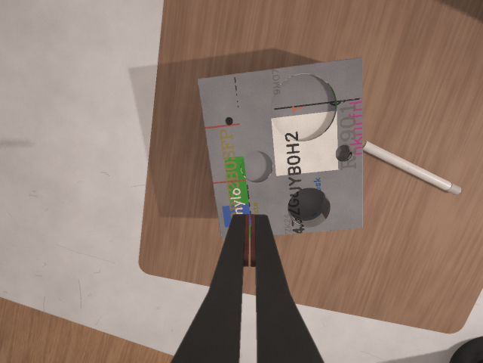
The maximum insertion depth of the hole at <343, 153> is 0.006 meters.
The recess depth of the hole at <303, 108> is 0.004 meters.
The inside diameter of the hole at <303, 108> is 0.052 meters.
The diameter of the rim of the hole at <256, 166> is 0.027 meters.
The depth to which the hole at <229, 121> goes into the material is 0.008 meters.
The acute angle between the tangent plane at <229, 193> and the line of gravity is 90 deg.
